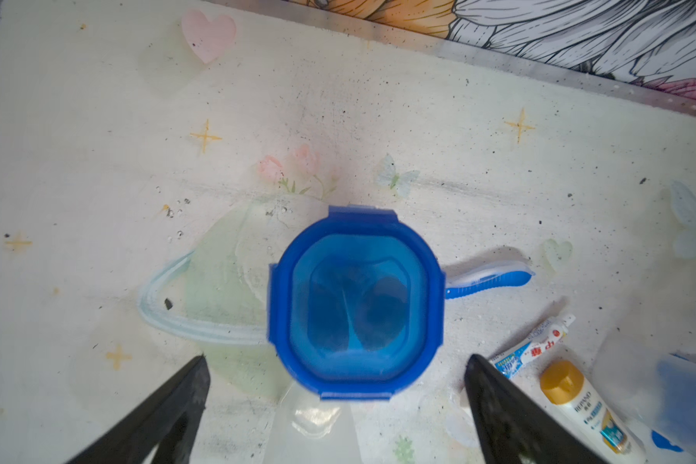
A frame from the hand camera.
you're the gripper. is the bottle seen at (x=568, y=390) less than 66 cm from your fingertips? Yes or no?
Yes
